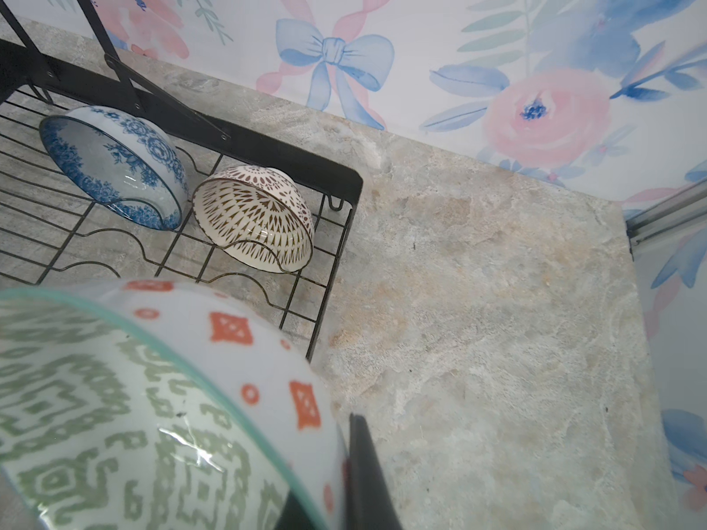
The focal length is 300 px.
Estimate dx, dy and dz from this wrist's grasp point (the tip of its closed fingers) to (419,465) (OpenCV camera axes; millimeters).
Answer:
(69, 128, 192)

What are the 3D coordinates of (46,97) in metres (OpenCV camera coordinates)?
(-0.370, -0.190, 0.335)

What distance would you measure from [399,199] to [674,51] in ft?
0.931

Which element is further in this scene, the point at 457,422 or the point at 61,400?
the point at 457,422

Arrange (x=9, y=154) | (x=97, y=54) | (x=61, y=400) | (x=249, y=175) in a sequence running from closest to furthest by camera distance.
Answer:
(x=61, y=400)
(x=249, y=175)
(x=9, y=154)
(x=97, y=54)

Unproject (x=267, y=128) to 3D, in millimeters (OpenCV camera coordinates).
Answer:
(-115, -170, 388)

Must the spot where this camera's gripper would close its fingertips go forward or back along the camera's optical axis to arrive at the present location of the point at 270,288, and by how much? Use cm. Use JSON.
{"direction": "forward", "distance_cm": 21.8}

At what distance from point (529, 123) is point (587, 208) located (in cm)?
16.1

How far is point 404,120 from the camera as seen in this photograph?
0.418 metres

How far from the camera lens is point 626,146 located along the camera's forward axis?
0.391 meters

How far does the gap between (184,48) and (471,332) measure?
19.51 inches

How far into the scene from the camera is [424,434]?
0.972ft

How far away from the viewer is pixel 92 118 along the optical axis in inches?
8.16

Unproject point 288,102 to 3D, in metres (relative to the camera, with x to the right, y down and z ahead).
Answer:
(-0.092, -0.213, 0.410)

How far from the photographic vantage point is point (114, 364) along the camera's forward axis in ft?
0.350

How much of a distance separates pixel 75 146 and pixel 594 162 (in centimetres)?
59.5

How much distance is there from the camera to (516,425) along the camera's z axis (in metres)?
0.319

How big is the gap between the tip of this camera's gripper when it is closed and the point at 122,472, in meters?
0.089

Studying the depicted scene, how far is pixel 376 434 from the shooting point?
0.288 m

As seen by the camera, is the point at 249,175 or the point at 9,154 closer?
the point at 249,175

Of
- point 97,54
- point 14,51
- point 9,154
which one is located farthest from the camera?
point 97,54

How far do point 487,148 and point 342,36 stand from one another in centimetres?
23.8

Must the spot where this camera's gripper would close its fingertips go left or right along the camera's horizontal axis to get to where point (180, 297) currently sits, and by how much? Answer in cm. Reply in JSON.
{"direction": "left", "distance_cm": 3.5}

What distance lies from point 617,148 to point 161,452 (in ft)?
1.763

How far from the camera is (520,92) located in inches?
14.12

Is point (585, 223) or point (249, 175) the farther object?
point (585, 223)

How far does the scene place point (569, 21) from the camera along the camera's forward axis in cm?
29.6
